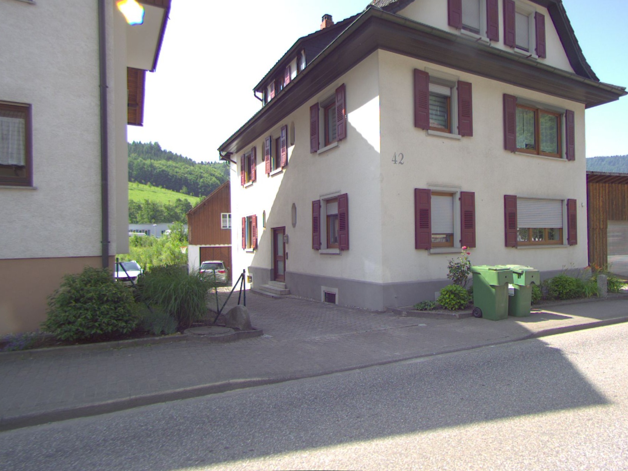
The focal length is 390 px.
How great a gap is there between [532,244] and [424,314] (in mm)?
6035

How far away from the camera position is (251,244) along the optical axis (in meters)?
17.5

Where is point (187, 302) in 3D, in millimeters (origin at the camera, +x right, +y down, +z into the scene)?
(-2165, 1106, 6636)

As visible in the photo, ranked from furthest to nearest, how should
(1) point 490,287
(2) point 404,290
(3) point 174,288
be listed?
1. (2) point 404,290
2. (1) point 490,287
3. (3) point 174,288

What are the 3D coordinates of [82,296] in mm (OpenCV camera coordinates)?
(-3240, 817, 5444)

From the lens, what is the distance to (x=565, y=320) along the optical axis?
772cm

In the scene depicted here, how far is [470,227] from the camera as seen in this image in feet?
35.2

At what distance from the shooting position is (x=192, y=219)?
28679 mm

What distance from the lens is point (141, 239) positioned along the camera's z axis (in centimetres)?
7367

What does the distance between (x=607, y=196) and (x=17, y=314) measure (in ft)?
107

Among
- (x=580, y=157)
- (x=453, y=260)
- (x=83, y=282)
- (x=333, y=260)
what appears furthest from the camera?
(x=580, y=157)

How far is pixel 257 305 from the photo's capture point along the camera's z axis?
1125 cm

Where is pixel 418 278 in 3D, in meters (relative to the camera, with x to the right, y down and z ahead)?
(2.68, 1.07, 9.89)

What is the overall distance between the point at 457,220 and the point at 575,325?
383 cm

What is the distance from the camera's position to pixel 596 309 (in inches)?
352

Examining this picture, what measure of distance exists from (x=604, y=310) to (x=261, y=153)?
13.0m

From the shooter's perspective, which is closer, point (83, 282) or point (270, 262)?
point (83, 282)

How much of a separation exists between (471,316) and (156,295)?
622 cm

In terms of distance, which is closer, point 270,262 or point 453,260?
point 453,260

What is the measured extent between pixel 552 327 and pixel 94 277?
8016mm

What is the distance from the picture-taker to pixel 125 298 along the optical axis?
5.85 meters

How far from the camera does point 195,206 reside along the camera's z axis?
92.6 ft

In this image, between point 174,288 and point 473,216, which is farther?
point 473,216
